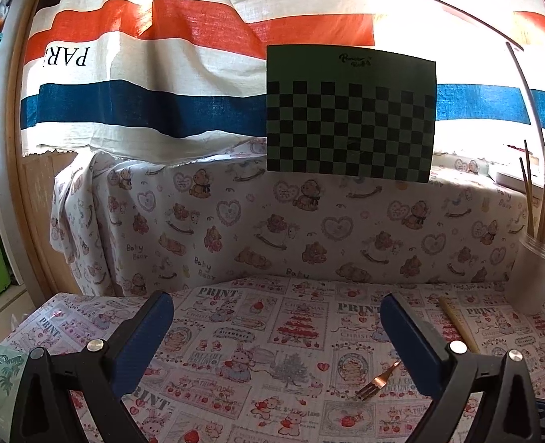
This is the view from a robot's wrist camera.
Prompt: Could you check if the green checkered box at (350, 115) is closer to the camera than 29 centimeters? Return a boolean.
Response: true

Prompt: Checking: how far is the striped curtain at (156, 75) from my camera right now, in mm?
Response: 264 millimeters

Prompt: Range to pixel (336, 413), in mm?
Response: 138 millimeters

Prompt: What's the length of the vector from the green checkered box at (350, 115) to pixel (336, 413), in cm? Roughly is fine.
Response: 26 centimeters

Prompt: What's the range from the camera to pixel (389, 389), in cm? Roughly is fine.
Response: 15 centimeters

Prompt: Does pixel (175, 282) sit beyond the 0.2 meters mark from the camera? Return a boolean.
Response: true

